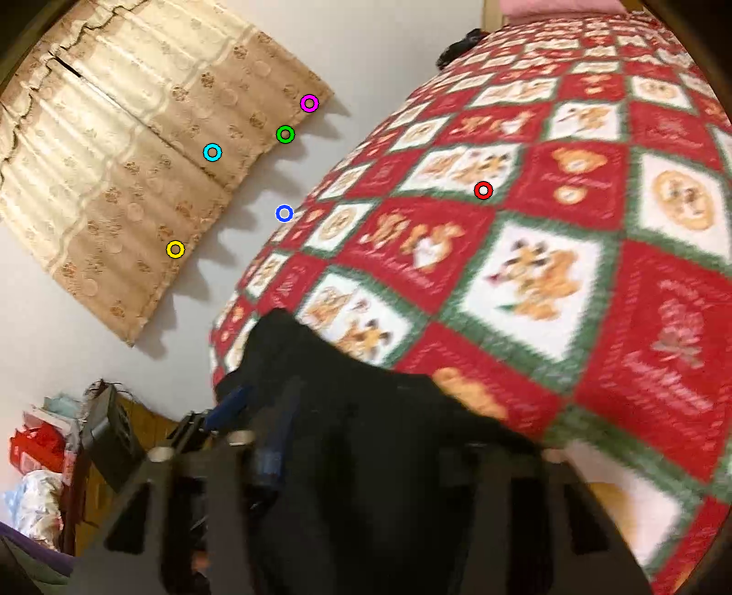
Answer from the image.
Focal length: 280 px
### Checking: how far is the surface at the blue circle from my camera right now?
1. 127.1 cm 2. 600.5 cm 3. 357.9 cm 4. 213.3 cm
1

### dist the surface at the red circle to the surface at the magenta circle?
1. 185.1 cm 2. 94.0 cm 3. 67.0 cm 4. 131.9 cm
4

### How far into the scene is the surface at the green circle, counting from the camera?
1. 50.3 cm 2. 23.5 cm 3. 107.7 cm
3

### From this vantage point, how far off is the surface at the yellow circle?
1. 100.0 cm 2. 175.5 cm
1

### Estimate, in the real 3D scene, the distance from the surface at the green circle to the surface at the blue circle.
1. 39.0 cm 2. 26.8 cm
1

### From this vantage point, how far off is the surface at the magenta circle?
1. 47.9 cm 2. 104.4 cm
2

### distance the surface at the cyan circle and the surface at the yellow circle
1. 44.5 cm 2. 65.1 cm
1

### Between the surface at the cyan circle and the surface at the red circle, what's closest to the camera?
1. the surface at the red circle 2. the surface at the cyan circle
1

